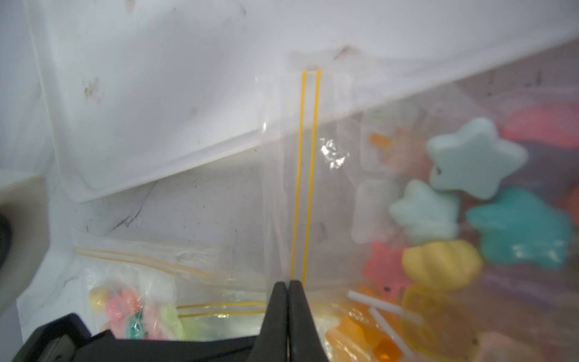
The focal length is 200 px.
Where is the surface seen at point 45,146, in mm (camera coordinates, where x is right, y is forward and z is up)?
(-283, 238, 34)

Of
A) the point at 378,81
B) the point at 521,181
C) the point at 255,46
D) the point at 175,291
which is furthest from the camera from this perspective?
the point at 175,291

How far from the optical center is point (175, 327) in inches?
6.03

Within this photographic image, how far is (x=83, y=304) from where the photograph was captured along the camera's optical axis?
0.755 feet

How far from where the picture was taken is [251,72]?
11.1 cm

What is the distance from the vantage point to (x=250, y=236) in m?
0.125

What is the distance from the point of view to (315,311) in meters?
0.106

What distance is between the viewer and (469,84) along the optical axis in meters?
0.076

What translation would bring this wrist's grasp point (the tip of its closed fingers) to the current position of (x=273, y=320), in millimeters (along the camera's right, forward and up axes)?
(-5, -25, 4)

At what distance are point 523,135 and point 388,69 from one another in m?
0.051

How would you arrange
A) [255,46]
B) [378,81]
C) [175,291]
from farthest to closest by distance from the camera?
[175,291] → [255,46] → [378,81]

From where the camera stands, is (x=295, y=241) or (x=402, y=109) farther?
(x=295, y=241)

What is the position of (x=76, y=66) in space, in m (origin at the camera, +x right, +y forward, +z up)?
(-0.195, 0.188, 0.097)

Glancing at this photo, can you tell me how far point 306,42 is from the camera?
0.318 feet

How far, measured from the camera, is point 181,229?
151 millimetres

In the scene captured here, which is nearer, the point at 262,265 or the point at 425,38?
the point at 425,38

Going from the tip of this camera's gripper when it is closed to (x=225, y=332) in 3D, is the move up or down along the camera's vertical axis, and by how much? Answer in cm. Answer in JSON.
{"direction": "down", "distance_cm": 4.6}

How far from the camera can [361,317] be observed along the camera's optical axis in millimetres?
96

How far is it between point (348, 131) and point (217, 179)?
85mm

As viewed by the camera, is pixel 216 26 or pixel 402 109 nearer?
pixel 402 109

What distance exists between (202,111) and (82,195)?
6.73 inches

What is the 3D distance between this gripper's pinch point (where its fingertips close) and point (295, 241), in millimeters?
25

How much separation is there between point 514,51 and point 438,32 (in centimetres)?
2.5

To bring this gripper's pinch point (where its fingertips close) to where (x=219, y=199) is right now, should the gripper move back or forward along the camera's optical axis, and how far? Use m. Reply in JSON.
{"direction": "forward", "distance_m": 0.037}

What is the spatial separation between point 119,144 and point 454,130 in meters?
0.225

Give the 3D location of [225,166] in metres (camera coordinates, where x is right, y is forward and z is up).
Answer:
(-0.038, 0.127, 0.006)

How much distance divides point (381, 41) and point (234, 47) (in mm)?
77
